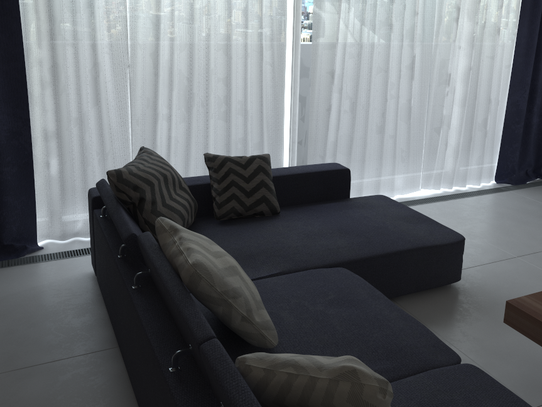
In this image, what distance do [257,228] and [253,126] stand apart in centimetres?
116

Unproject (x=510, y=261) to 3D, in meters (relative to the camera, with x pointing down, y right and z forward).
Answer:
(0.36, 1.51, 3.51)

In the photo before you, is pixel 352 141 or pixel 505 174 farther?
pixel 505 174

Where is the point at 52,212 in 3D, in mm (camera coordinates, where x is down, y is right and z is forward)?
(52, -1396, 3606)

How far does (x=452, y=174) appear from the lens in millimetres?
4821

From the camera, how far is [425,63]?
4.37 metres

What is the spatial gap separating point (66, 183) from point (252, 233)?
4.46 feet

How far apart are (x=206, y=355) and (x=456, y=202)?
354cm

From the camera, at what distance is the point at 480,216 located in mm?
4281

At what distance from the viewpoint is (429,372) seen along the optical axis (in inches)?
76.7

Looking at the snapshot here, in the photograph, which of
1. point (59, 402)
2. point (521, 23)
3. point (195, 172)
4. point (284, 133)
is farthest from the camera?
point (521, 23)

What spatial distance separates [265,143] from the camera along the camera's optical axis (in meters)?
4.03

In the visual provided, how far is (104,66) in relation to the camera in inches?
135

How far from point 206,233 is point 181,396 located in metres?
1.46

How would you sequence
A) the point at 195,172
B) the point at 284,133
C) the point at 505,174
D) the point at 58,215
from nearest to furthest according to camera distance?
the point at 58,215
the point at 195,172
the point at 284,133
the point at 505,174

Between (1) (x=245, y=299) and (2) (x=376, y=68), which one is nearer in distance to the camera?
(1) (x=245, y=299)

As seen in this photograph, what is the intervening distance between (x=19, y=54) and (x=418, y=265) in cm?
253

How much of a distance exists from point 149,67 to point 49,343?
5.83ft

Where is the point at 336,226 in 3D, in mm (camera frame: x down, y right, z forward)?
(127, 362, 3097)

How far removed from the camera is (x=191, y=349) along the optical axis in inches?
66.7

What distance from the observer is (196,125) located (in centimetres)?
381

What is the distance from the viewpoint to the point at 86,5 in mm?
3251
